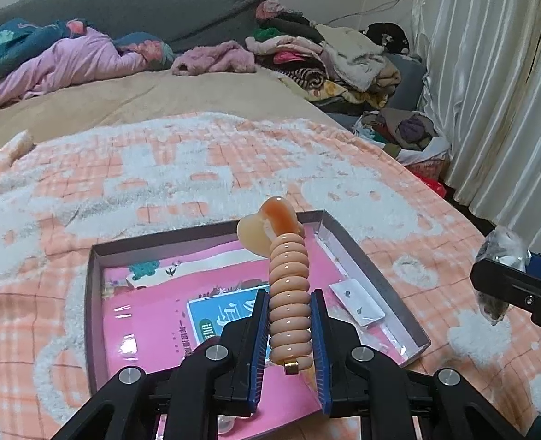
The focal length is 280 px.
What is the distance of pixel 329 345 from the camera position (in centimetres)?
8.2

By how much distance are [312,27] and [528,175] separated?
1.59m

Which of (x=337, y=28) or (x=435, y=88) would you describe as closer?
(x=435, y=88)

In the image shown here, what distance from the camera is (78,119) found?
0.66 m

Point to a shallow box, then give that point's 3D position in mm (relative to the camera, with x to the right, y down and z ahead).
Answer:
(381, 279), at (125, 67, 300)

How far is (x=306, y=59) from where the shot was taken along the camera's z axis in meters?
1.43

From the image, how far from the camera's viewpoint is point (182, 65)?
115.0 cm

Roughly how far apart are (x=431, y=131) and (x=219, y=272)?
1550mm

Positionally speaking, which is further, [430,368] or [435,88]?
[435,88]

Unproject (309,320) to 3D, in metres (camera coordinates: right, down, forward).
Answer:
(0.015, 0.039, 0.105)

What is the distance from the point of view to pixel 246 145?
23.93 inches

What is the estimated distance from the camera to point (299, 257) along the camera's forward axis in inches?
4.82

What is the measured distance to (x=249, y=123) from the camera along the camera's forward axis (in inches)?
26.73

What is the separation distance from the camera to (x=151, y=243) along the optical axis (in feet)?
1.00

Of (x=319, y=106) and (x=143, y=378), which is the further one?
(x=319, y=106)

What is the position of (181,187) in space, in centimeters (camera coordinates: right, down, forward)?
(-14.4, -5.4, 44.3)

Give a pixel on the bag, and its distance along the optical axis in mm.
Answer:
[503,247], 130 mm

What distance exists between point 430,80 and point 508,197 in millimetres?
921

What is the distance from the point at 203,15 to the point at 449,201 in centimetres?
196.3

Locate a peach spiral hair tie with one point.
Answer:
(287, 288)
